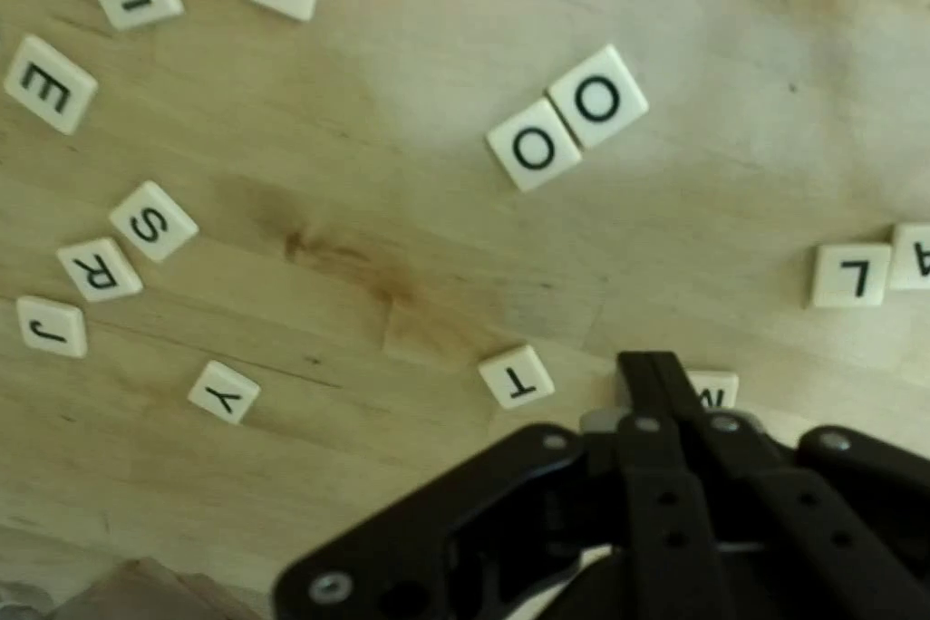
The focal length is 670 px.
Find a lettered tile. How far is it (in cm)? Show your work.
Pixel: (596, 96)
Opposite edges: (565, 119), (632, 76)
Size in the image = sqrt((632 - 565)^2 + (119 - 76)^2) = 80 px
Physical size ≈ 1.9 cm
Depth = focal length * physical size / size in the image = 670 * 1.9 / 80 = 15.9 cm
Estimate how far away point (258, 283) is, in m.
0.206
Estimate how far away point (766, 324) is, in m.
0.198
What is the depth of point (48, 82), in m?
0.175
